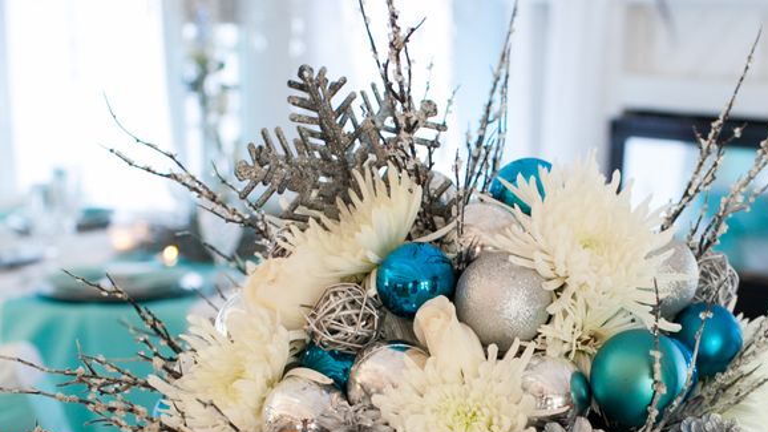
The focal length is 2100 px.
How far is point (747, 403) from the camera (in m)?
1.254
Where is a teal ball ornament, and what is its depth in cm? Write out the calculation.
Location: (638, 375)
Edge pixels: (598, 408), (678, 342)
Size in pixels = sqrt((678 - 598)^2 + (408 - 342)^2) = 104 px
Physical size ≈ 5.7 cm
Distance from the camera = focal length * physical size / size in pixels = 2100 * 5.7 / 104 = 115.1 cm
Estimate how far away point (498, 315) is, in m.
1.211
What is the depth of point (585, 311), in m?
1.212
